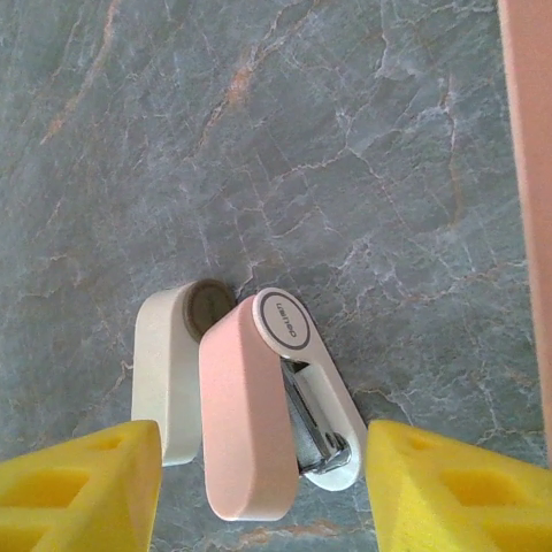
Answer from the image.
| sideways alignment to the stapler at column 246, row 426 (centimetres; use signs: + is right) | -0.5 |
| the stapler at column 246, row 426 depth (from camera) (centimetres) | 11.9 |
